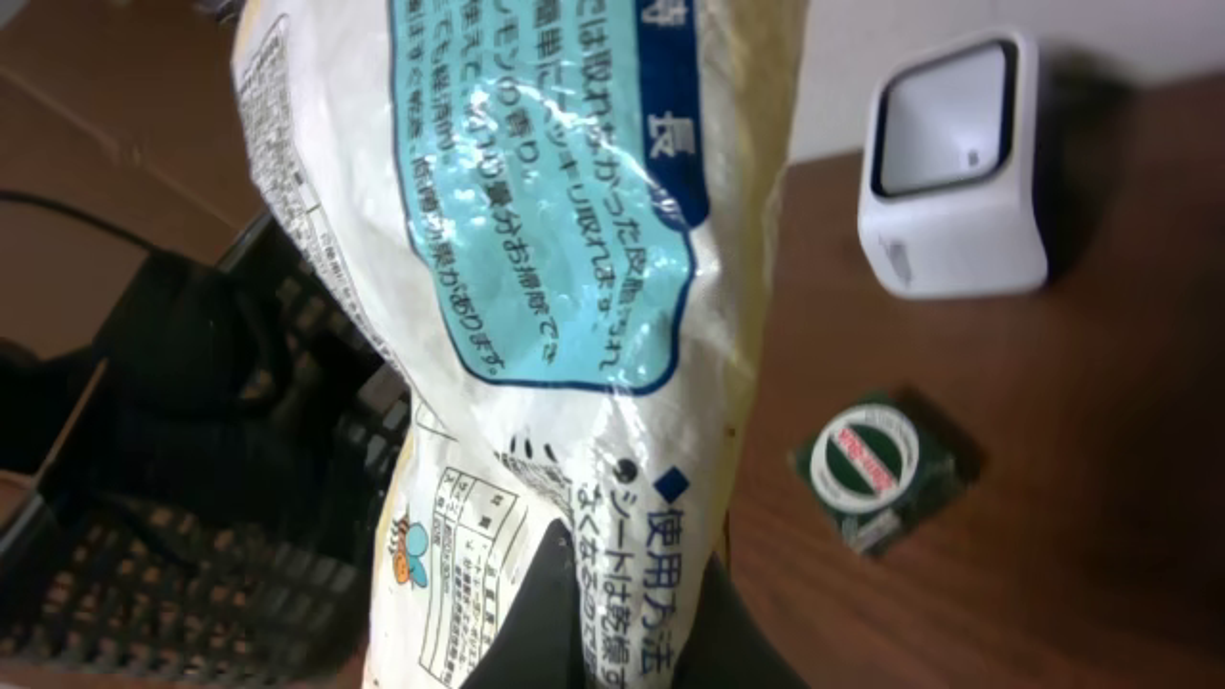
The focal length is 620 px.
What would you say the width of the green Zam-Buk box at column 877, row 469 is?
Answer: About 0.060m.
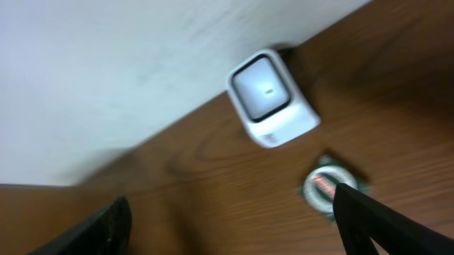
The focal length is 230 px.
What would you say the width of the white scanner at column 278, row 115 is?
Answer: About 0.087m.
